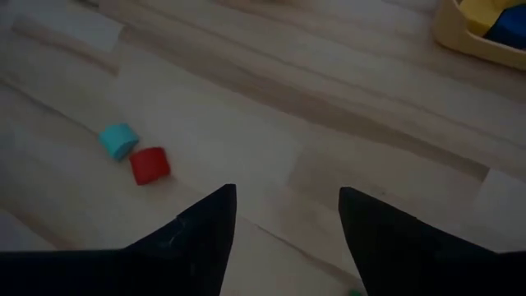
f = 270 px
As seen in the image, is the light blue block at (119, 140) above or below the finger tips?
above

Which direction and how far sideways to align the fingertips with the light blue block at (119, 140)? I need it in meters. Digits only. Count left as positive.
0.170

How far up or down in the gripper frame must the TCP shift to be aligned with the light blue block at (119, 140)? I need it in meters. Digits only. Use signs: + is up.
-0.037

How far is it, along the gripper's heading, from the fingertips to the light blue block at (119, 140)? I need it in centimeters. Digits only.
18.0

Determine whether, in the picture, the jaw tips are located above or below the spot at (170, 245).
above

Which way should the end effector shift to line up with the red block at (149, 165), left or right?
left

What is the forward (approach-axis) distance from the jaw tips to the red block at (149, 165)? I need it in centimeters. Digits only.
15.7

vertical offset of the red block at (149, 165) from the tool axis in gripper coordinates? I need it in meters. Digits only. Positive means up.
-0.057

